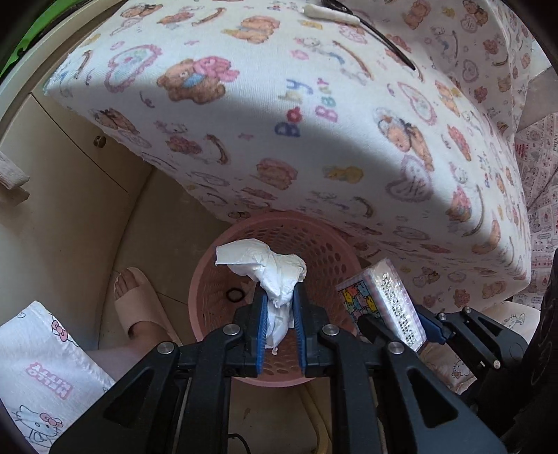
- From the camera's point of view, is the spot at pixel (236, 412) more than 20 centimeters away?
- yes
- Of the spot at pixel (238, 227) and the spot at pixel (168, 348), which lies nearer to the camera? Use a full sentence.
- Of the two, the spot at pixel (238, 227) and the spot at pixel (168, 348), the one nearest the camera is the spot at pixel (168, 348).
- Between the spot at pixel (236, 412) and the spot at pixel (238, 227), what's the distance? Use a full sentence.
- From the spot at pixel (236, 412) to the spot at pixel (238, 227) it is 49.5 centimeters.
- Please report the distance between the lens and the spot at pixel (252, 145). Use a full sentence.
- The camera is separated from the spot at pixel (252, 145) by 9.1 centimeters.
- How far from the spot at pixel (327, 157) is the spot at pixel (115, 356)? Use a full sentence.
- The distance separating the spot at pixel (115, 356) and the spot at pixel (327, 157) is roughly 37.8 centimeters.
